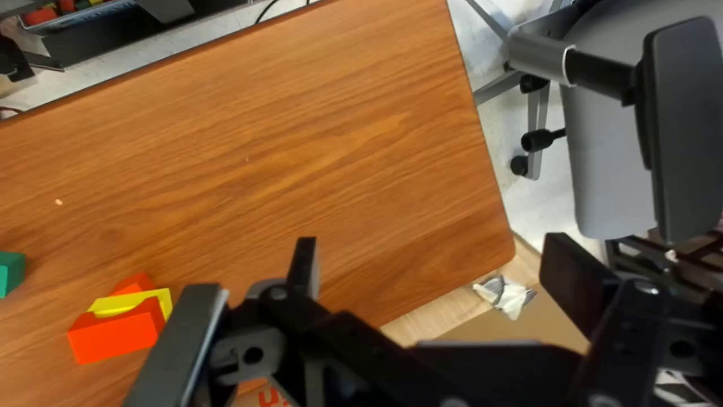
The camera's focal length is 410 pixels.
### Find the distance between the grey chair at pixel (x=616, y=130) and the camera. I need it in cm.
The camera is 71.1 centimeters from the grey chair at pixel (x=616, y=130).

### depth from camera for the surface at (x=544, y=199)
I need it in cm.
I'd say 128.2 centimeters.

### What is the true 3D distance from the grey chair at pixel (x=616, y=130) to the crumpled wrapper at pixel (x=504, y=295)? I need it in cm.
Estimated: 42.6 centimeters.

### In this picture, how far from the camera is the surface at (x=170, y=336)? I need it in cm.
Its depth is about 9.6 centimeters.

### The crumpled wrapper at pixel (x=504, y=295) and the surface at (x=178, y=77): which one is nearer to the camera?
The nearer one is the surface at (x=178, y=77).

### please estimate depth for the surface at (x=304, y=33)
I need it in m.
Estimated at 0.376 meters.

